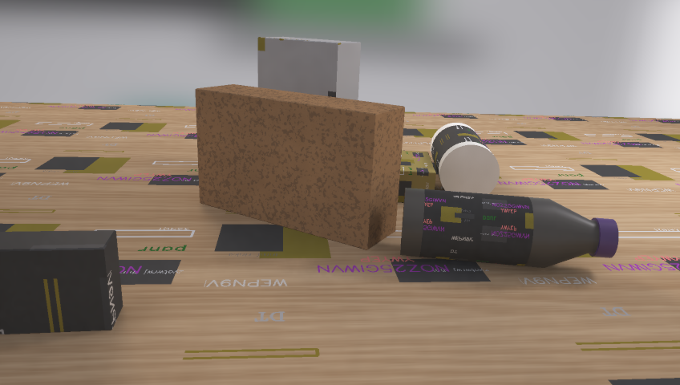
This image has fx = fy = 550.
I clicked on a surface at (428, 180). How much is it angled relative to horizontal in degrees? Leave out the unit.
90
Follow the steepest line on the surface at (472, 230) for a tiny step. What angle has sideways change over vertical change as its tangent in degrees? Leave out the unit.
15
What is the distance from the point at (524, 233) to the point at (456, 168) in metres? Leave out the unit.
0.176
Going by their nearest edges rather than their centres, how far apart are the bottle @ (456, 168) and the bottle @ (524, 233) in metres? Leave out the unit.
0.119
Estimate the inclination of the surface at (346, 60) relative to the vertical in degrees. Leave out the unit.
0
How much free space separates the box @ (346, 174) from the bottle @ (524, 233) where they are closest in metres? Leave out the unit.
0.012
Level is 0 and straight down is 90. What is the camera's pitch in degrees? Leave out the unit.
18
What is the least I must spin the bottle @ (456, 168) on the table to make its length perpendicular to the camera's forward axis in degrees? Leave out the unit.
86
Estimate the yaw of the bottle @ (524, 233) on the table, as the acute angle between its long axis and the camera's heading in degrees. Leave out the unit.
84
